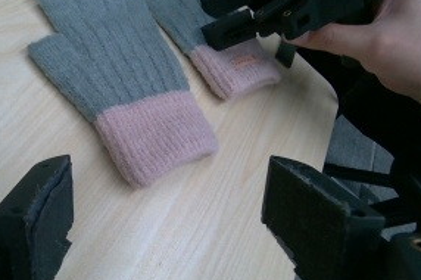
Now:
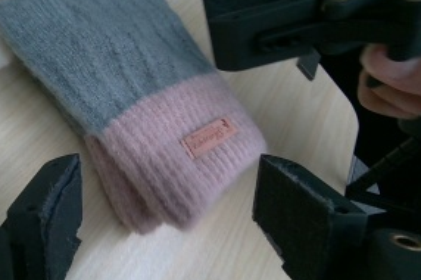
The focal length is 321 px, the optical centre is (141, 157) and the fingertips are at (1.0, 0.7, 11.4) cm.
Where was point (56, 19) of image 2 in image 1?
[67, 55]
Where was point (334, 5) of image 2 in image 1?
[258, 16]
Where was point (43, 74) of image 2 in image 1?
[59, 86]
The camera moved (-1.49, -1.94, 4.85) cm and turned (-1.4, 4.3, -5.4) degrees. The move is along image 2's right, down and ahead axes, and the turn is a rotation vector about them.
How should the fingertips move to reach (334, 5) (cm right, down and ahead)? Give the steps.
Same point in image 1: (258, 16)
Lens distortion: small
Corrected for the turn = (258, 16) rotated by (1.4, -4.3, 5.4) degrees = (245, 21)
Parallax in x = 245 - 334 = -89 px
Pixels from centre = 245 - 141 = 104 px
Depth = (focal length * move right - pixels from centre * move ahead) / parallax = (321 * (-1.49) - 104 * 4.85) / (-89) = (-478.29 - 504.4) / (-89) = -982.69 / (-89) = 11.0 cm
Right of the camera = (x - centre x) * depth / focal length = (334 - 141) * 11.0 / 321 = 6.6 cm
Down from the camera = (y - centre y) * depth / focal length = (5 - 157) * 11.0 / 321 = -5.2 cm
From the fingertips = (right, down, depth) - fingertips = (6.6, -5.2, 11.0) - (1.0, 0.7, 11.4) = (5.6, -5.9, -0.4) cm
Between the fingers? no
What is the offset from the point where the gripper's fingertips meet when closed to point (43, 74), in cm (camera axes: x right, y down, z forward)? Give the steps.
Same point in image 1: (59, 86)
Lens distortion: small
Corrected for the turn = (59, 86) rotated by (1.4, -4.3, 5.4) degrees = (40, 67)
Parallax in y = 67 - 74 = -7 px, too small to triangulate
Depth ~ 14.1 cm
Right of the camera = (x - centre x) * depth / focal length = (43 - 141) * 14.1 / 321 = -4.3 cm
Down from the camera = (y - centre y) * depth / focal length = (74 - 157) * 14.1 / 321 = -3.6 cm
From the fingertips = (right, down, depth) - fingertips = (-4.3, -3.6, 14.1) - (1.0, 0.7, 11.4) = (-5.3, -4.3, 2.7) cm
Between the fingers? no
